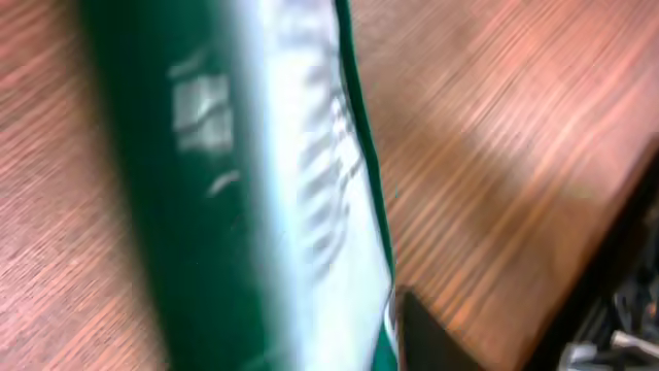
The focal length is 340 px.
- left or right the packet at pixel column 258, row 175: Left
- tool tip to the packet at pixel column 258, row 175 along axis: 7.0 cm
